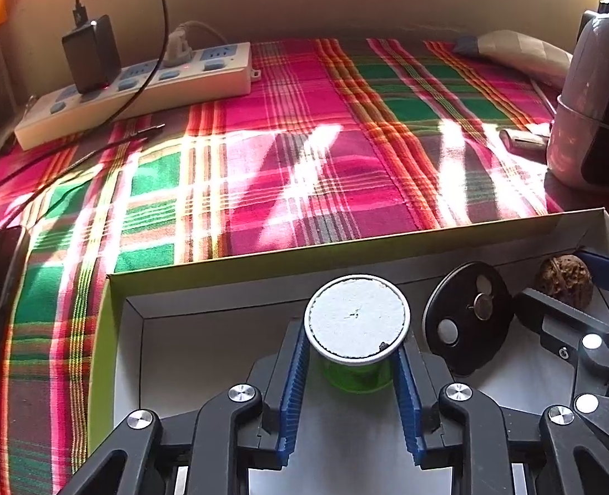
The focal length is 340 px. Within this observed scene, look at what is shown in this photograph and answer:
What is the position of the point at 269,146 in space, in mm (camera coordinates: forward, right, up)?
(213, -23, 65)

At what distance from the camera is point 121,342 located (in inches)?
4.65

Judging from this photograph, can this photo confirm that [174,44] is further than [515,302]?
Yes

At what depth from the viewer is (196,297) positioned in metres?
0.133

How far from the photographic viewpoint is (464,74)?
11.85 inches

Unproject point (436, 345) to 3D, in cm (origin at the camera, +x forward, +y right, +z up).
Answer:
(11.5, 4.7, -3.6)

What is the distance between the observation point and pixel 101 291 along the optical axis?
154 millimetres

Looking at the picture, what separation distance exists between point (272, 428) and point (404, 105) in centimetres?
25.5

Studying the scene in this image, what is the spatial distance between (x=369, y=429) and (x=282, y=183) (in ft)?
0.451

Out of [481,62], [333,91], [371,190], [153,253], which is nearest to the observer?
[153,253]

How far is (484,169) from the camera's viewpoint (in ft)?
0.656

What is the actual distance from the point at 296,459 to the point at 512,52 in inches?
16.96

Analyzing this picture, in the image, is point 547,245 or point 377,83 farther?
point 377,83

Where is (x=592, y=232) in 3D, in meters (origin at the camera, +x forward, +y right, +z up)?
(0.140, 0.157, 0.007)

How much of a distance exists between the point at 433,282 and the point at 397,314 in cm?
5.0

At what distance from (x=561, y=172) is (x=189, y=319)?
0.794 feet

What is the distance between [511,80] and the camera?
0.991 ft

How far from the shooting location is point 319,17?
0.360 meters

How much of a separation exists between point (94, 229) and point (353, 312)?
0.540ft

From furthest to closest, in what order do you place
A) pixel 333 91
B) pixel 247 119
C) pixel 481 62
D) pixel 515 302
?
pixel 481 62, pixel 333 91, pixel 247 119, pixel 515 302

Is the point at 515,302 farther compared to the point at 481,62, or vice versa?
the point at 481,62

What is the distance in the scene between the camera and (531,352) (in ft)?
0.403

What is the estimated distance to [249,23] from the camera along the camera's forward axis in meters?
0.356
